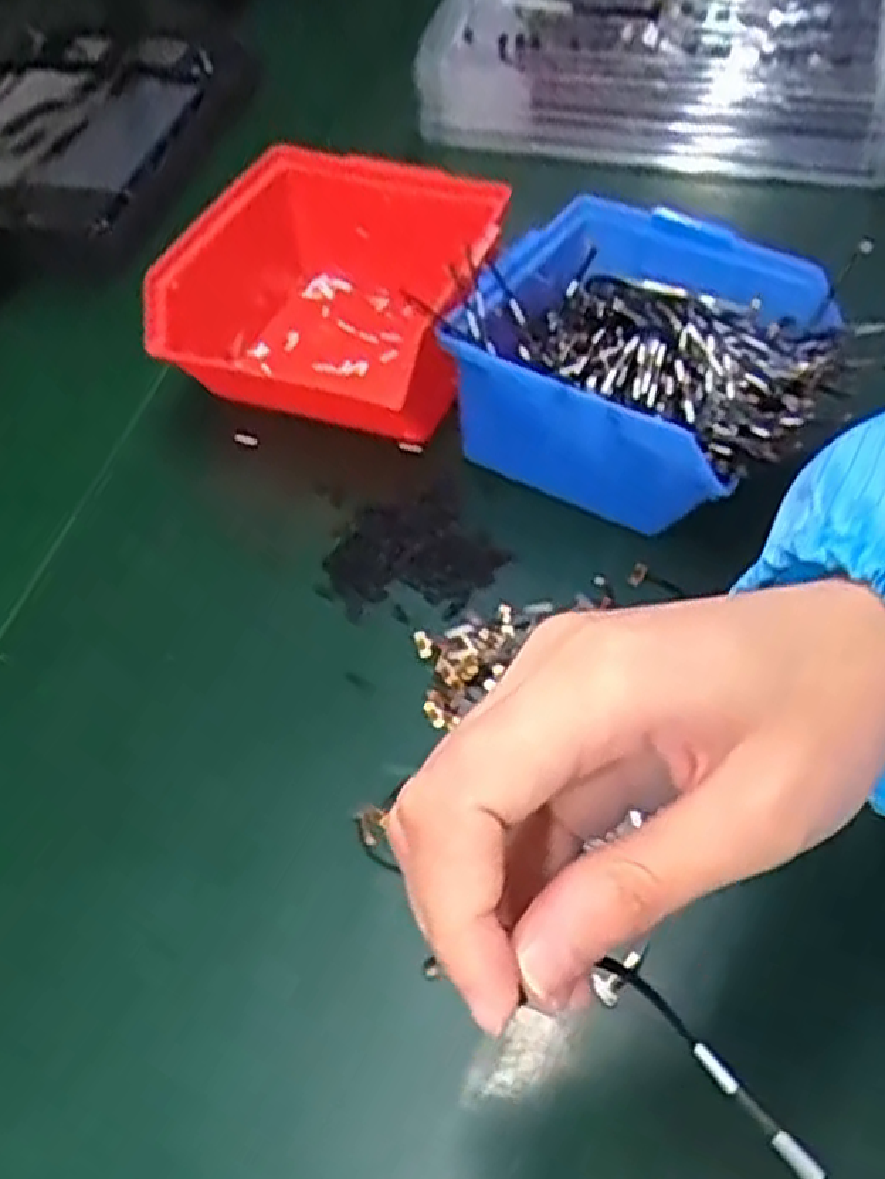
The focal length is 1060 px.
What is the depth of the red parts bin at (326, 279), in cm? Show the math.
Endpoints: (143, 283), (453, 365)
Actual size ≈ 14.6 cm
Apparent size = √((453 − 143)² + (365 − 283)²) = 321 px
Distance = focal length × actual size / apparent size = 1060 × 14.6 / 321 = 48.2 cm
